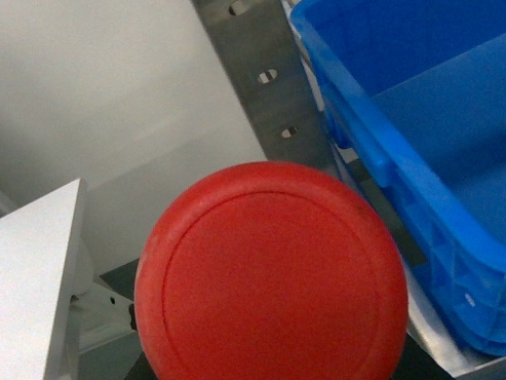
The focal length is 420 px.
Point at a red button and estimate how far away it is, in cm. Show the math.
Pixel: (272, 288)
Opposite edges: (134, 290), (406, 290)
Apparent size = 406 - 134 = 272 px
Real size ≈ 4.2 cm
Distance from the camera = focal length × real size / apparent size = 420 × 4.2 / 272 = 6.5 cm
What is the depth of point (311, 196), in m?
0.062
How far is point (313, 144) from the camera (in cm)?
31.8
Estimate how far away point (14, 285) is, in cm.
65.9
